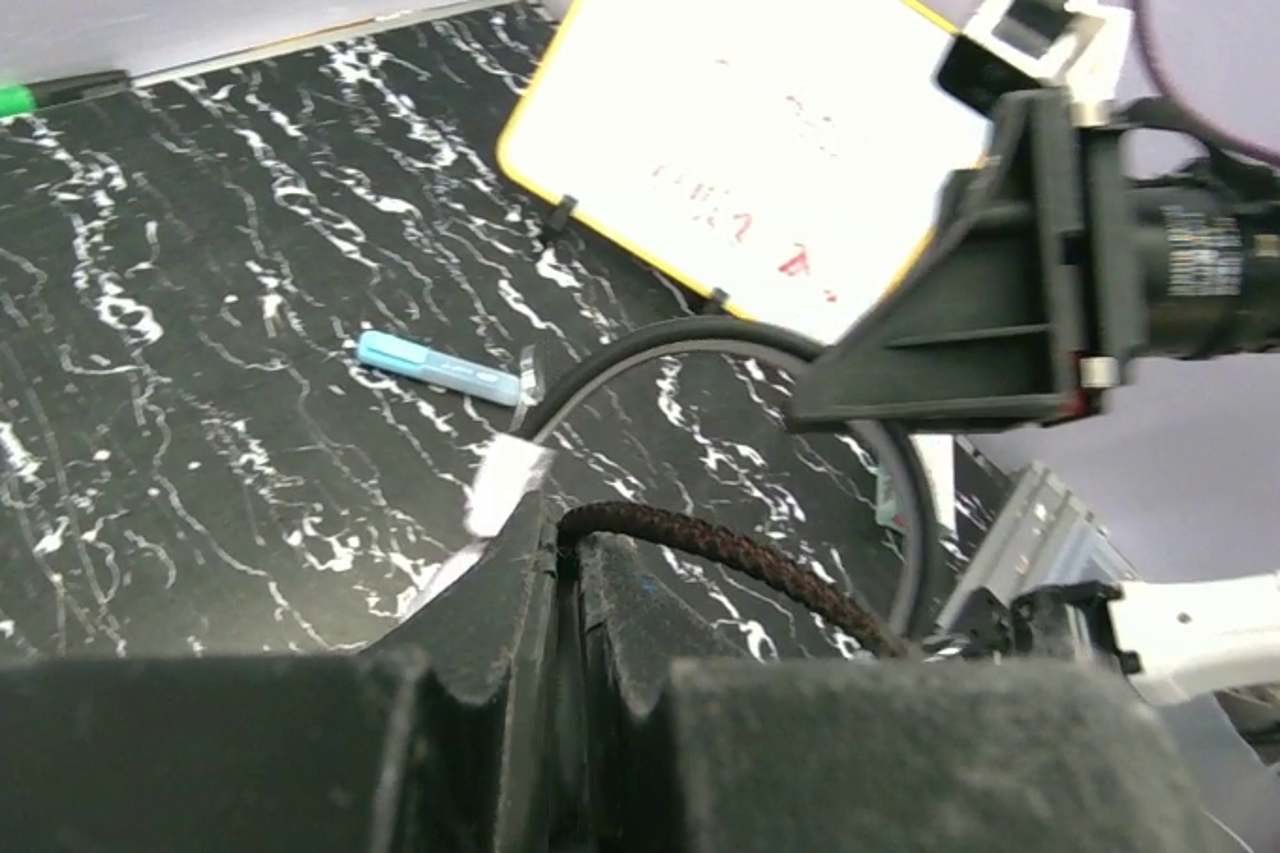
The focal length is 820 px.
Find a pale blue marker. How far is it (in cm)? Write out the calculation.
Position in the image: (386, 354)
Endpoints: (357, 343), (518, 393)
Apparent size = √((518 - 357)² + (393 - 343)²) = 169 px
Real size ≈ 11.8 cm
Distance from the camera = focal length × real size / apparent size = 820 × 11.8 / 169 = 57.3 cm
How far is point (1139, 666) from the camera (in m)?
0.485
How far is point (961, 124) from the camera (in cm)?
65.3
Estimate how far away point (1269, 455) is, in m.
0.676
